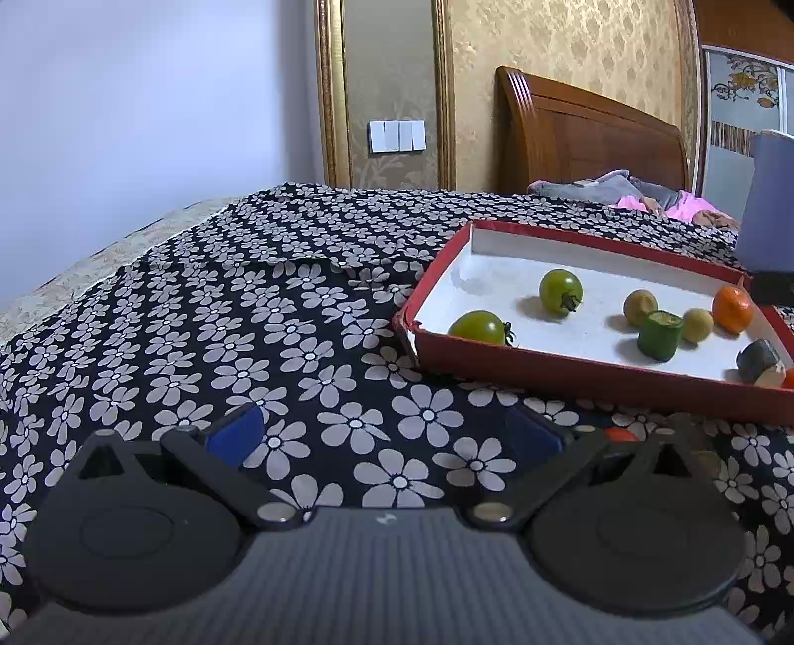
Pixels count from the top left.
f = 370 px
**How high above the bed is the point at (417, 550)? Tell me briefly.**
It's 8.2cm up.

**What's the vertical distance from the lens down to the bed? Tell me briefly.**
It's 14.0cm up.

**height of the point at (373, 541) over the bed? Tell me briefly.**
It's 8.1cm up.

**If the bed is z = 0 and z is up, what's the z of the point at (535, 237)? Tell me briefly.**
Its height is 2.9cm.

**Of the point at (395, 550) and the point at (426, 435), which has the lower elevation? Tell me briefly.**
The point at (426, 435) is lower.

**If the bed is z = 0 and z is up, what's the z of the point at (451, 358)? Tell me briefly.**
It's 1.6cm up.

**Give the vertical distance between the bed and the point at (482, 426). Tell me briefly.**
It's 0.0cm up.

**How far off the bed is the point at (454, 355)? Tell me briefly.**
It's 1.9cm up.

